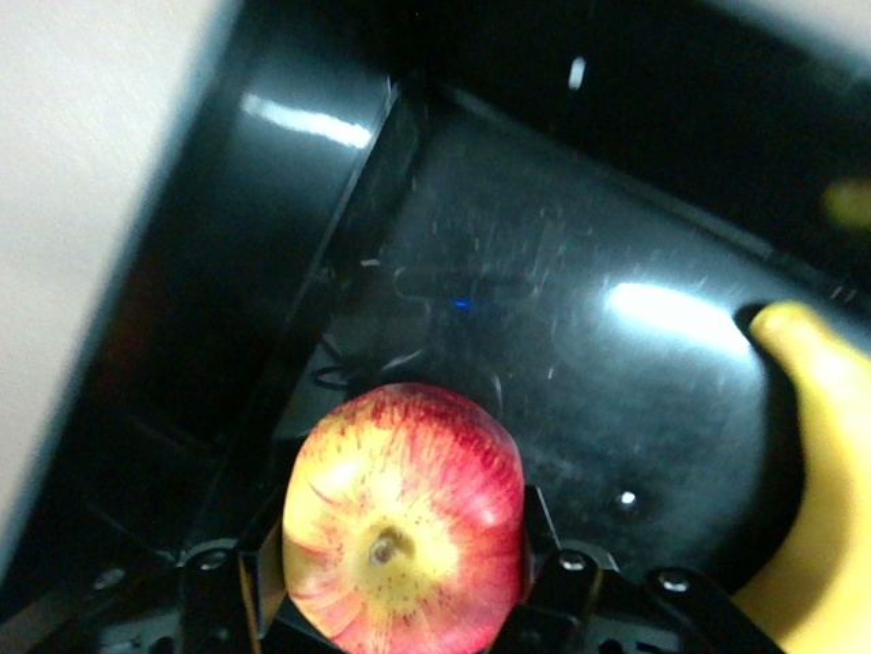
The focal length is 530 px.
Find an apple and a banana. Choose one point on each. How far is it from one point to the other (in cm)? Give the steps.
Apple: at (403, 523), depth ~ 13.0 cm
Banana: at (809, 598), depth ~ 17.3 cm
Offset across the image ~ 13.7 cm
Depth offset = 17.3 - 13.0 = 4.3 cm
Straight-line distance = sqrt(offset across the image**2 + depth offset**2) = sqrt(13.7**2 + 4.3**2) = 14.4 cm
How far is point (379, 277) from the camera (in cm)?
20.1
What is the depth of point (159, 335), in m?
0.13
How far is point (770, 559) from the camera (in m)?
0.20
